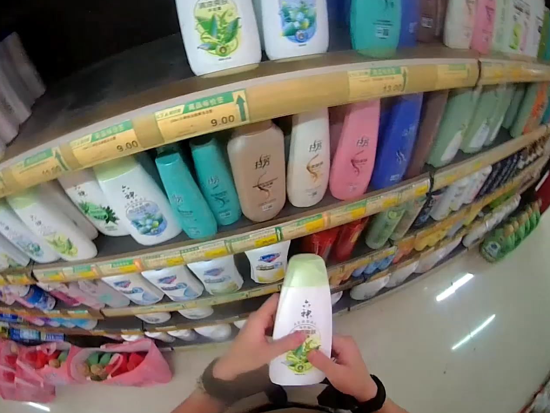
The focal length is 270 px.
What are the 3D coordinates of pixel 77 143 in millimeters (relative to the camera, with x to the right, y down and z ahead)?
(-198, -61, 210)

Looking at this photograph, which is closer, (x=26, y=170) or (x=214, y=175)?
(x=26, y=170)

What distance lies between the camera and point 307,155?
0.379m

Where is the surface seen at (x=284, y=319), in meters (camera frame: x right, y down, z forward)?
(0.015, 0.128, 0.285)

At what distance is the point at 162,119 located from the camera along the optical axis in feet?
0.740

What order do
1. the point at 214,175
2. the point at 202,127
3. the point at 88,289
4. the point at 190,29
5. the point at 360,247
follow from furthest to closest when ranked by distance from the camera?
the point at 360,247 > the point at 88,289 > the point at 214,175 > the point at 202,127 > the point at 190,29

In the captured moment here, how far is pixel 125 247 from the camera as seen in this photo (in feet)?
1.426

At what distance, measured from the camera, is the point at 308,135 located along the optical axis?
0.354m

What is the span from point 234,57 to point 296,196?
0.275m

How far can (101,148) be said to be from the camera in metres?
0.222

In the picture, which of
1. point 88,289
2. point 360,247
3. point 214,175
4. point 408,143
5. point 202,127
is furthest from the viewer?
point 360,247

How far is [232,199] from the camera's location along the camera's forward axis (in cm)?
42.0

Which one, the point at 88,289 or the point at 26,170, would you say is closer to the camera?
the point at 26,170

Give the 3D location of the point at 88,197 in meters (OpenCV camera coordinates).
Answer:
(-0.296, -0.008, 0.354)

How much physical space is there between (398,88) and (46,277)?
725mm

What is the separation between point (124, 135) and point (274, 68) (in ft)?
0.554

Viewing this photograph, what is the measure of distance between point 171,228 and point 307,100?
0.307 metres

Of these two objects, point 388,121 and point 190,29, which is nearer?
point 190,29

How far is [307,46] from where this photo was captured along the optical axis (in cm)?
23.9

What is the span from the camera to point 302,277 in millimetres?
290

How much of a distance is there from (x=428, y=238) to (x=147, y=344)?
1244 millimetres

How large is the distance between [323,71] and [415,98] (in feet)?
0.636

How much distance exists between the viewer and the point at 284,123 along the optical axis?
34.3 centimetres
